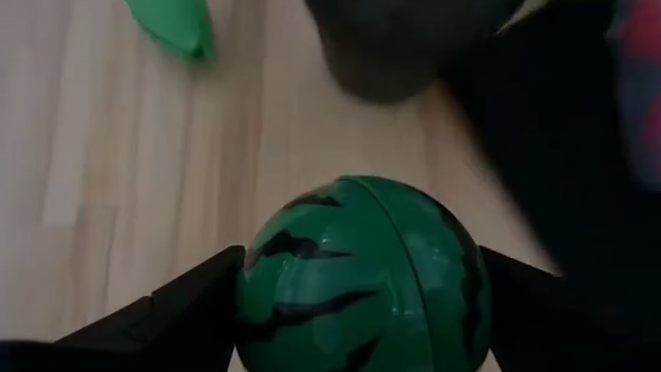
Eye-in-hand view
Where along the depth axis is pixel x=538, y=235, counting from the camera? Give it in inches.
10.1 inches
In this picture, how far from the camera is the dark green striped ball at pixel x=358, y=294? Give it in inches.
2.8 inches
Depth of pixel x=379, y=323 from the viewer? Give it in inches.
2.7 inches
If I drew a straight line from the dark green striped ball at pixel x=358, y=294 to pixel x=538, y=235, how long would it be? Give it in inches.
9.0 inches
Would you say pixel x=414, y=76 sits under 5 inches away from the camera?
nope
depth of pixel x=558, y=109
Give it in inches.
10.7 inches
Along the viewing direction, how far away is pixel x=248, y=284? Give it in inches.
3.2 inches
